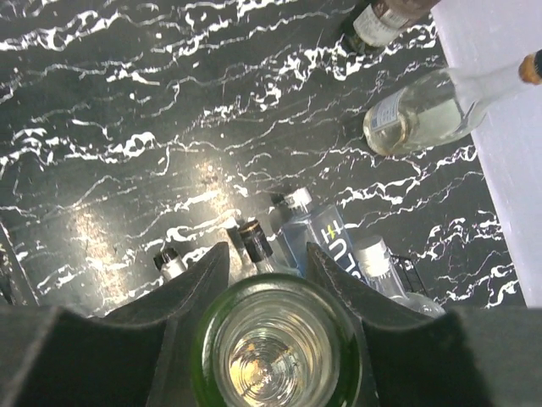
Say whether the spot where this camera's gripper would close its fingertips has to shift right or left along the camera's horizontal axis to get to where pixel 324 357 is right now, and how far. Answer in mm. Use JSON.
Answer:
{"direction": "right", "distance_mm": 17}

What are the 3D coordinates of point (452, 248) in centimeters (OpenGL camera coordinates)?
(31.0, -7.2, -56.4)

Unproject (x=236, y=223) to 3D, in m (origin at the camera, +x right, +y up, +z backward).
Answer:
(-0.049, -0.023, -0.466)

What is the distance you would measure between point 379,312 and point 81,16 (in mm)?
509

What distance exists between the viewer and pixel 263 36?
48.0 cm

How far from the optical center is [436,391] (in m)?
0.04

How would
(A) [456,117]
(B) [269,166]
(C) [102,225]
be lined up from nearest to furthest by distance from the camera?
(A) [456,117]
(C) [102,225]
(B) [269,166]

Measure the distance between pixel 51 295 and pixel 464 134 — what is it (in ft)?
1.79

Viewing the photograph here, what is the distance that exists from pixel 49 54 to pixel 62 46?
1.9 cm

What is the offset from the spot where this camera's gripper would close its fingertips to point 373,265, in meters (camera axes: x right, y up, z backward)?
(0.104, -0.039, -0.182)

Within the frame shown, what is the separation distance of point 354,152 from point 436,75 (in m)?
0.16

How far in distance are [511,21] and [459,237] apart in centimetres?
33.2

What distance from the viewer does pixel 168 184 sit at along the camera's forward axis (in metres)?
0.44

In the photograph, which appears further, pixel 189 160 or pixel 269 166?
pixel 269 166

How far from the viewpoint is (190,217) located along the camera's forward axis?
0.45 m

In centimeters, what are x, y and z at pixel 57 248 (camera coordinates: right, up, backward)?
(-26.5, -5.2, -40.7)

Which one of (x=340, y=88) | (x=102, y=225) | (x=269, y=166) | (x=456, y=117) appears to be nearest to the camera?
(x=456, y=117)

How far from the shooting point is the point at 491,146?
1.843 ft

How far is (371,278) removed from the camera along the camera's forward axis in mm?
341

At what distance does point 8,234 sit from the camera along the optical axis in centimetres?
39.4

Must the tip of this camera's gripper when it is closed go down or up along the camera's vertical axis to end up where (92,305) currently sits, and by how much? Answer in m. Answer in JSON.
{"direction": "down", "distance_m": 0.105}

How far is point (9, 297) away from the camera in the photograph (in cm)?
39.8

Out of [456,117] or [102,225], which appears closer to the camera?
[456,117]

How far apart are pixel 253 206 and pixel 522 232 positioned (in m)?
0.48

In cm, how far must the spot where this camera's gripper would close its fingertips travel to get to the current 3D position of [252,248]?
25.6

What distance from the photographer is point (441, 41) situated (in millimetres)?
563

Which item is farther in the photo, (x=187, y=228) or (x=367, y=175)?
(x=367, y=175)
